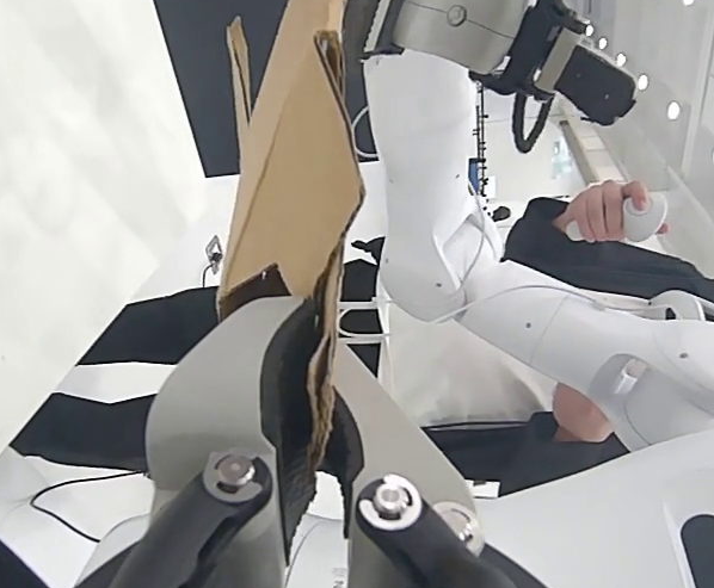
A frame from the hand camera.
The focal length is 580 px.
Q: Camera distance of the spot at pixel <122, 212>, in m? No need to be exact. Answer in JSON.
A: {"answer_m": 0.56}
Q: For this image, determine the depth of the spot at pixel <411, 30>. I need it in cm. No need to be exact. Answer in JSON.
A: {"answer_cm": 28}
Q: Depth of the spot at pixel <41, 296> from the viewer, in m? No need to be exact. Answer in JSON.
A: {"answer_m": 0.44}
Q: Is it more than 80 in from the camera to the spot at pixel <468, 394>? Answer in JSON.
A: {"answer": false}
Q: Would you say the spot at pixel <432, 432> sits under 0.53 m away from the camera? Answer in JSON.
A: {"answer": false}
